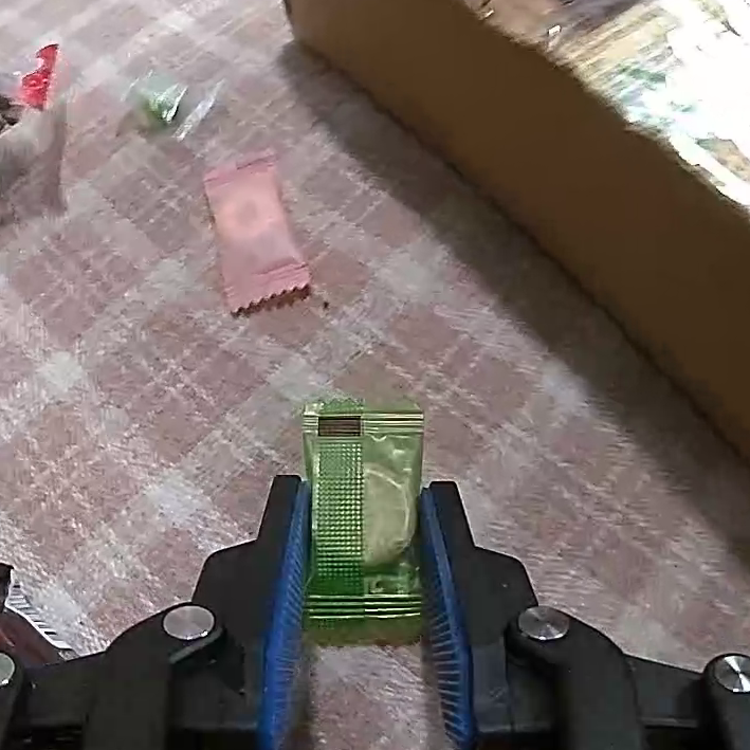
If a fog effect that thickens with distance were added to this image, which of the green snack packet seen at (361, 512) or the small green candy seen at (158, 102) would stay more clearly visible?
The green snack packet

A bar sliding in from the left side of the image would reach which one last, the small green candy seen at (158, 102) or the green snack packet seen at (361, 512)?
The green snack packet

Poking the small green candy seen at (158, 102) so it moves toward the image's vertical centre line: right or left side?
Left

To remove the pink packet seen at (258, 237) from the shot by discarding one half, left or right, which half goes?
Left

